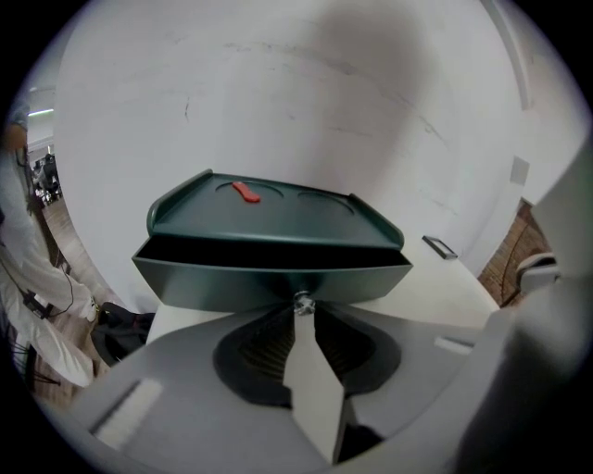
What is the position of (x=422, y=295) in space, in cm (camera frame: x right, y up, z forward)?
(21.0, -9.9, 17.9)

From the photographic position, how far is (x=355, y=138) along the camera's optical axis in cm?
19.5

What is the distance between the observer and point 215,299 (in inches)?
3.99

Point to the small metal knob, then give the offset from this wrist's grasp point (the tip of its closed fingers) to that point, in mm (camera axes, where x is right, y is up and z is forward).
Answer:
(301,299), offset (-5, 5, -6)

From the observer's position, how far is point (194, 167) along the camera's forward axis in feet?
0.576

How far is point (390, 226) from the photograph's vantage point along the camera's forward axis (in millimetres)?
150

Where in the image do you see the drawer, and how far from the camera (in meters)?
(268, 281), 0.098 meters

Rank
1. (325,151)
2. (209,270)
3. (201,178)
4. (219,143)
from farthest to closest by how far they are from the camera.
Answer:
(325,151), (219,143), (201,178), (209,270)

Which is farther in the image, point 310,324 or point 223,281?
point 310,324

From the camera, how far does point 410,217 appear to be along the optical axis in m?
0.320

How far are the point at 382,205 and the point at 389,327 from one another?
296 millimetres

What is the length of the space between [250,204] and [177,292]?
4.25 inches

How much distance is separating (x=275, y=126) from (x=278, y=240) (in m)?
0.178

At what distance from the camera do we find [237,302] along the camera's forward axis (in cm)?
10.6

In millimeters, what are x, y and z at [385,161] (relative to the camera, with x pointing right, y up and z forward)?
(169, 146, 224)

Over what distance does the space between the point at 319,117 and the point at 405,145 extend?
18.6 cm

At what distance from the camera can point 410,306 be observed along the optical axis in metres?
0.156

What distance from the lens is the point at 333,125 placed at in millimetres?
179

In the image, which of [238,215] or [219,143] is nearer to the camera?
[238,215]
